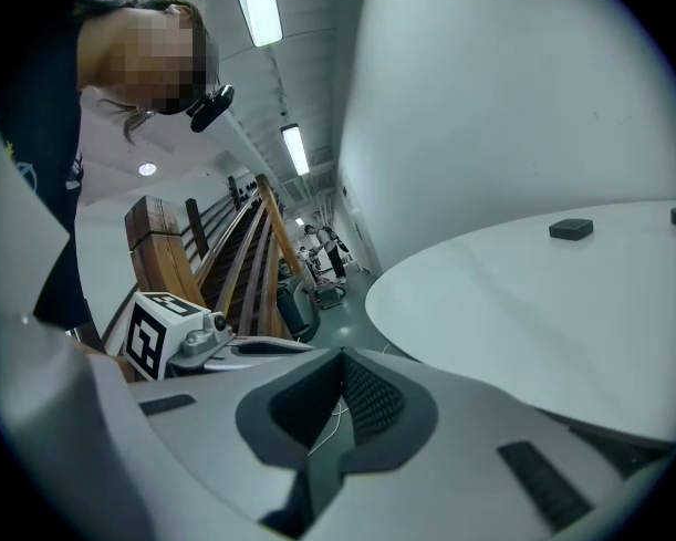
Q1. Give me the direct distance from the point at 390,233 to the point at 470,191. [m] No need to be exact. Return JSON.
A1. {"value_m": 1.2}

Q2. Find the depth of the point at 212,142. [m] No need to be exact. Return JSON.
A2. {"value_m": 3.2}

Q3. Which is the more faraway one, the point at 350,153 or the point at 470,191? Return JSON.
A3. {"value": "point at 350,153"}

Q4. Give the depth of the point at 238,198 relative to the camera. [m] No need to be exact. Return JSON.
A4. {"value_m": 4.2}

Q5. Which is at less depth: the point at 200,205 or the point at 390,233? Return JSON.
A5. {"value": "point at 390,233"}

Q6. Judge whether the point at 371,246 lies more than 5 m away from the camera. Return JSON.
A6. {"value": false}

